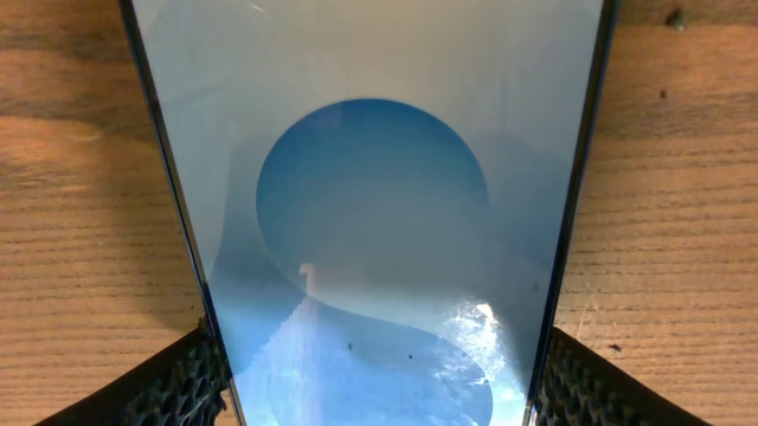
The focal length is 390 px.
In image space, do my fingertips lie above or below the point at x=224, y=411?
The fingertips appear above the point at x=224, y=411 in the 2D image.
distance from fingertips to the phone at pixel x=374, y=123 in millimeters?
The Euclidean distance from the gripper fingertips to the phone at pixel x=374, y=123 is 55 mm.
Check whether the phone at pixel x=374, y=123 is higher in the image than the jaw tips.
Yes.
